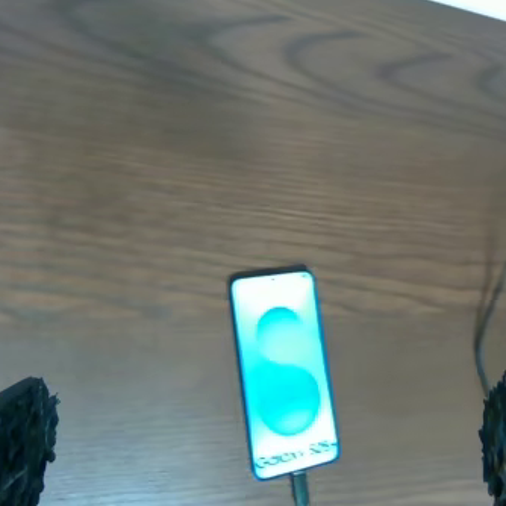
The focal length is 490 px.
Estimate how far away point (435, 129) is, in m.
0.53
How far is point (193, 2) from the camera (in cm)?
44.4
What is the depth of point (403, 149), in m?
0.50
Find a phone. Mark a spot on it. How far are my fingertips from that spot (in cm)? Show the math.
Where the fingertips would meet: at (268, 408), depth ≈ 9.5 cm
Phone: at (274, 306), depth ≈ 40.6 cm
Ahead = object depth - fingertip depth = 40.6 - 9.5 = 31.1 cm
Right of the fingertips ≈ 0.2 cm
Down from the fingertips ≈ 2.6 cm
Straight-line distance = √(ahead² + right² + down²) = √(31.1² + 0.2² + 2.6²) = 31.2 cm
